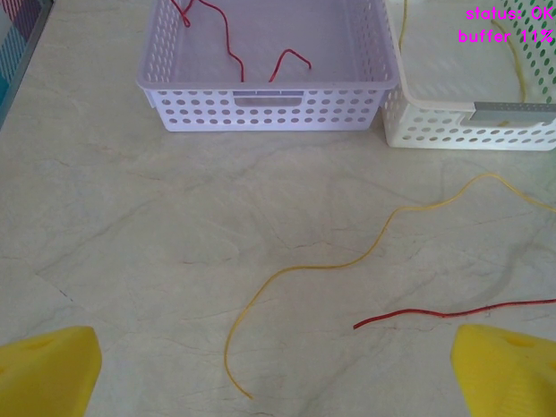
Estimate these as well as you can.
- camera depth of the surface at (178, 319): 0.313 metres.
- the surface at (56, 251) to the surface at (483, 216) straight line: 0.434 metres.
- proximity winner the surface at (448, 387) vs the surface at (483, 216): The surface at (448, 387).
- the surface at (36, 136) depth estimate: 0.399 metres.
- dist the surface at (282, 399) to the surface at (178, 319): 0.112 metres.
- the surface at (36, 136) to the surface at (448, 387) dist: 0.495 metres.
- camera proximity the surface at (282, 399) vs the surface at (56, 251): The surface at (282, 399).
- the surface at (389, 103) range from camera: 0.369 metres.
